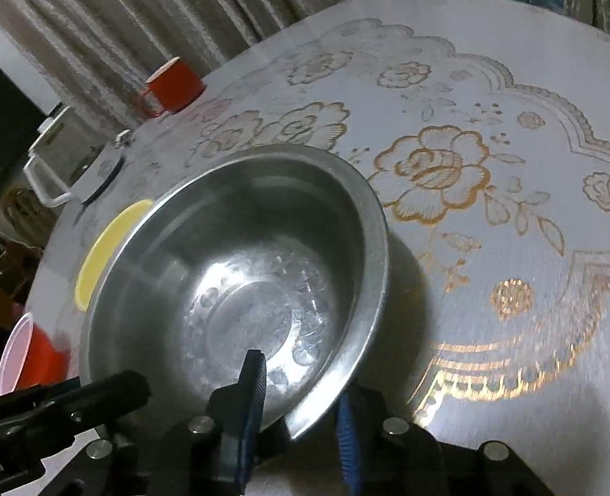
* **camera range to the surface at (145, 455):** 0.065 m
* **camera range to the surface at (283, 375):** 0.157 m
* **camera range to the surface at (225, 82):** 0.543 m
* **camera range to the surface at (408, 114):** 0.253 m
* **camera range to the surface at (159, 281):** 0.202 m
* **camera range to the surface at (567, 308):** 0.120 m
